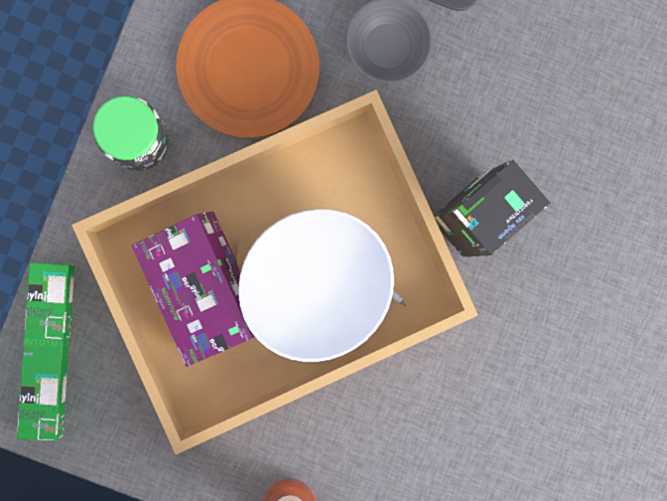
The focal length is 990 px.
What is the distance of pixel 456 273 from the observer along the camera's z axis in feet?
3.96

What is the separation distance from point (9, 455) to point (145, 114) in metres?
0.66

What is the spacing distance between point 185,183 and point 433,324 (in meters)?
0.34

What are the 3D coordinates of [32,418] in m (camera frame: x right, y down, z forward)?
(-0.367, 0.205, 1.207)

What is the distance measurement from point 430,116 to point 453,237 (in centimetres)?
16.5

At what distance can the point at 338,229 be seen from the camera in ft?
3.95

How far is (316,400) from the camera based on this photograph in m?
1.27

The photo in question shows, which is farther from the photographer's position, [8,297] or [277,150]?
[8,297]

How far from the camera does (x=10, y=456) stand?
1.51m

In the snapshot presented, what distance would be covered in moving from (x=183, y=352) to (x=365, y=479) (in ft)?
0.95

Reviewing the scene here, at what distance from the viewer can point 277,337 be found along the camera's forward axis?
1.21m

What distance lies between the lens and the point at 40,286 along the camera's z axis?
121.1cm

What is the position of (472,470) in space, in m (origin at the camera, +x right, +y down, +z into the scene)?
(0.180, 0.283, 1.280)

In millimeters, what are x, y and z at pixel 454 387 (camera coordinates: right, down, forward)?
(155, 176, 1280)

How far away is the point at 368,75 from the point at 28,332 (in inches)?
20.72

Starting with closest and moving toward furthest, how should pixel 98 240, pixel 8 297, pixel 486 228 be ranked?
1. pixel 486 228
2. pixel 98 240
3. pixel 8 297

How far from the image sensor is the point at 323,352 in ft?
3.98

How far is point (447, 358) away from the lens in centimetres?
128.1

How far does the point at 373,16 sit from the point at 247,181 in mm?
265

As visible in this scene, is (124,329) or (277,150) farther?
(277,150)

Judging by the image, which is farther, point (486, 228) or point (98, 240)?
point (98, 240)

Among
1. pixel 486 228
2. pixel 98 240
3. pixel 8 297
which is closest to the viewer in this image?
pixel 486 228

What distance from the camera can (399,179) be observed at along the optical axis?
1253mm
